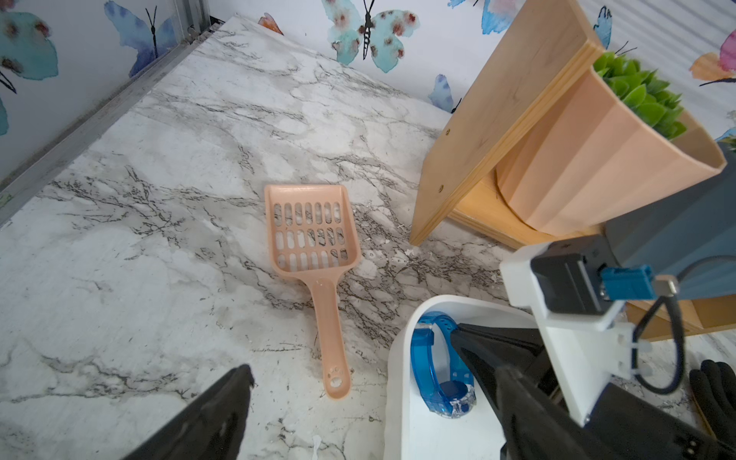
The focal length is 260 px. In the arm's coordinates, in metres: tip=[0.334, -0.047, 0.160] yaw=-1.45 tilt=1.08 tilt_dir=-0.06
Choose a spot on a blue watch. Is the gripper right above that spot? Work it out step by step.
Blue watch: at (448, 398)
Where the gripper would land: (312, 399)
Gap right in the picture: about 0.101 m
Gap up in the picture: about 0.001 m
Picture right, in the arm's axes = (cos(yaw), sin(yaw)) = (cos(-1.45), sin(-1.45)) = (0.121, -0.993)
Picture up, in the arm's axes = (-sin(yaw), cos(yaw)) = (0.993, 0.121)
Move = gap right * picture right + gap up * picture up = 0.101 * (0.121, -0.993) + 0.001 * (0.993, 0.121) = (0.013, -0.100) m
Goal = tip + move = (0.334, -0.047) + (0.013, -0.100) = (0.347, -0.147) m
Distance to move = sqrt(0.013^2 + (-0.100)^2) = 0.101 m
Lined up (within 0.02 m)? 0.101 >= 0.02, so no
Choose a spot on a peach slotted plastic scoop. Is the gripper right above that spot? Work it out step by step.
Peach slotted plastic scoop: at (312, 235)
Where the gripper would land: (312, 399)
Gap right in the picture: about -0.019 m
Gap up in the picture: about 0.142 m
Picture right, in the arm's axes = (cos(yaw), sin(yaw)) = (cos(-1.45), sin(-1.45)) = (0.121, -0.993)
Picture up, in the arm's axes = (-sin(yaw), cos(yaw)) = (0.993, 0.121)
Move = gap right * picture right + gap up * picture up = -0.019 * (0.121, -0.993) + 0.142 * (0.993, 0.121) = (0.139, 0.036) m
Goal = tip + move = (0.334, -0.047) + (0.139, 0.036) = (0.473, -0.011) m
Distance to move = sqrt(0.139^2 + 0.036^2) = 0.144 m
Lined up (within 0.02 m)? 0.144 >= 0.02, so no
